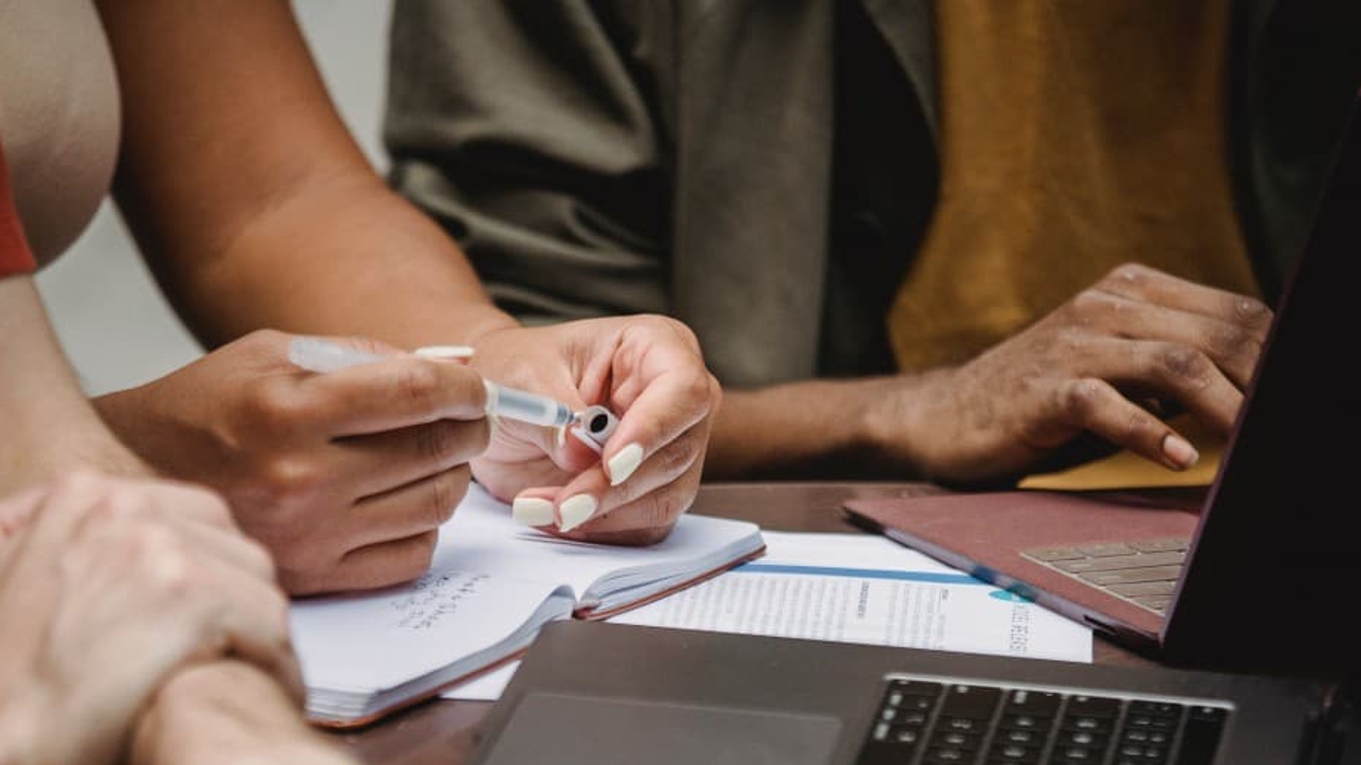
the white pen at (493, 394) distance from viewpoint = 973 millimetres
